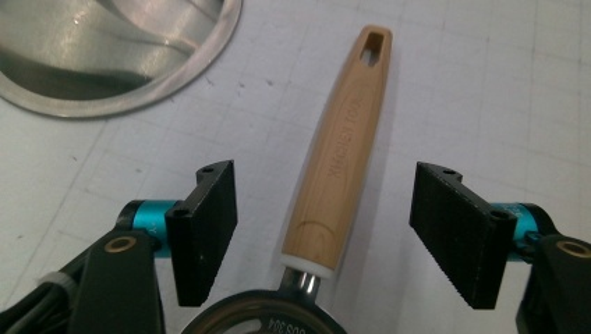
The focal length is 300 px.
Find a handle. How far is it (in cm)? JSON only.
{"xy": [322, 215], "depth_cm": 11.2}
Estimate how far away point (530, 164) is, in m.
0.14
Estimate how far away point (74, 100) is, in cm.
14.6
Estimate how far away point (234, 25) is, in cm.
16.3
